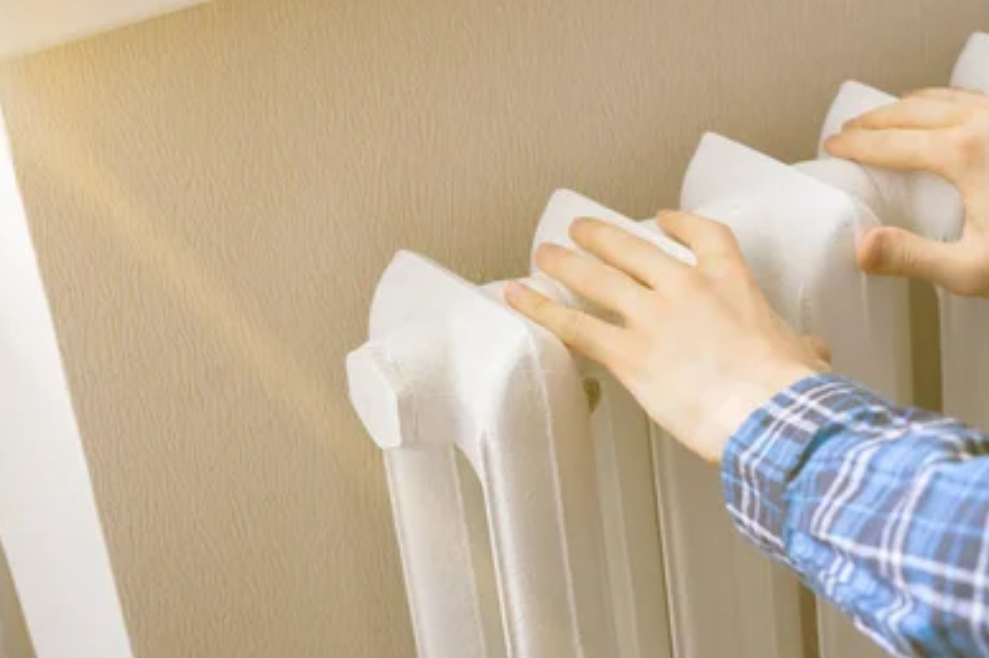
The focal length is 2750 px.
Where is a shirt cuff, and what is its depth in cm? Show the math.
Location: (783, 452)
Endpoints: (735, 521), (837, 376)
Size in the image = √((837 − 735)² + (521 − 376)²) = 177 px
Actual size ≈ 9.5 cm
Distance from the camera = focal length × actual size / size in the image = 2750 × 9.5 / 177 = 147.6 cm
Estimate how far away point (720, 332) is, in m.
1.53
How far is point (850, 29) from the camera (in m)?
1.85
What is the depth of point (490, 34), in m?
1.68
